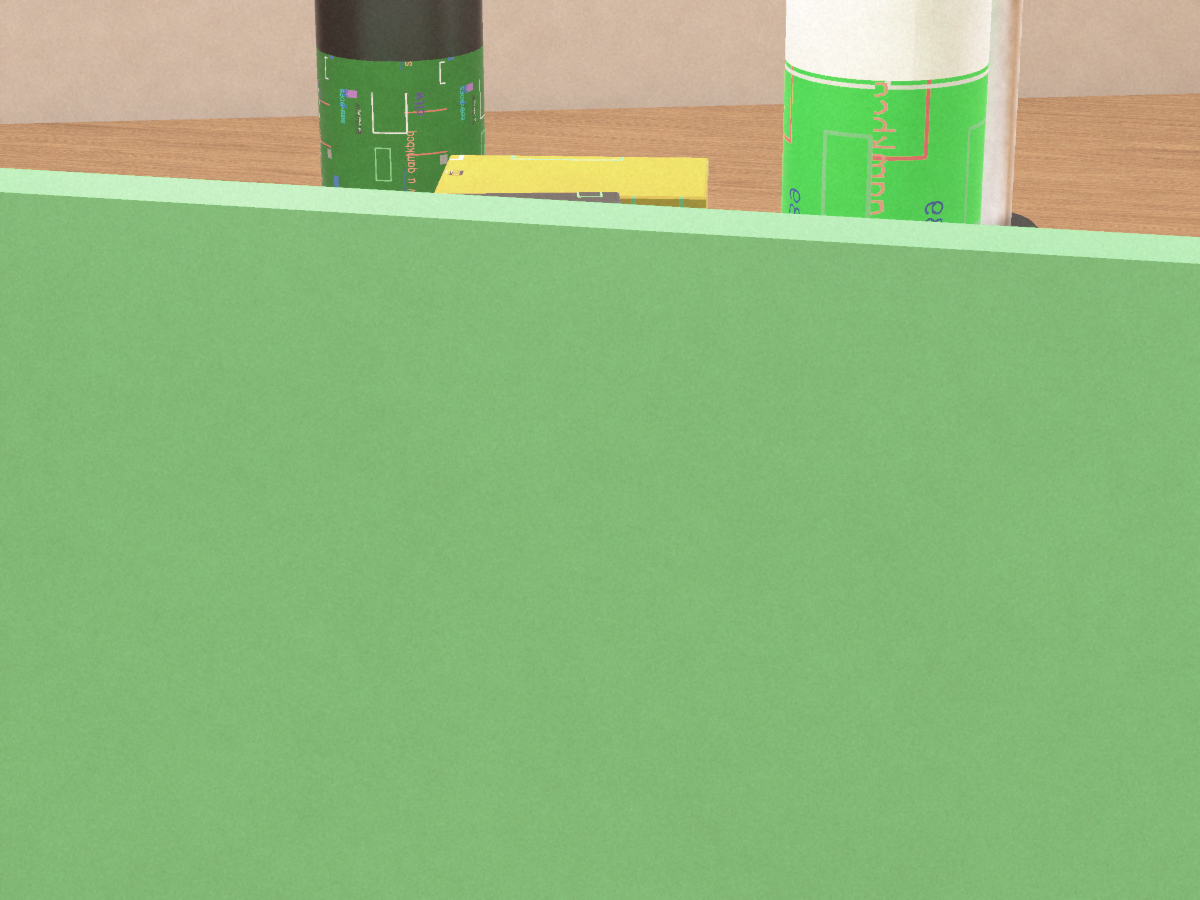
what's the real distance the spot at pixel (775,146) to the spot at pixel (915,99)
[1] 326 cm
[2] 859 cm
[3] 529 cm
1
In this picture, how far from the camera is the spot at pixel (351,88)?
[1] 54 cm
[2] 116 cm
2
What depth would a depth sensor at the camera report for the spot at pixel (999,118)?
[1] 129 cm
[2] 76 cm
[3] 219 cm
[4] 373 cm
1
Compute the depth of the spot at pixel (775,146) in camera coordinates.
[1] 433 cm
[2] 220 cm
1
When you look at this picture and think about how far things are from the camera, which would you say is nearer, the spot at pixel (548,31) or the spot at pixel (915,99)?
[1] the spot at pixel (548,31)
[2] the spot at pixel (915,99)
2
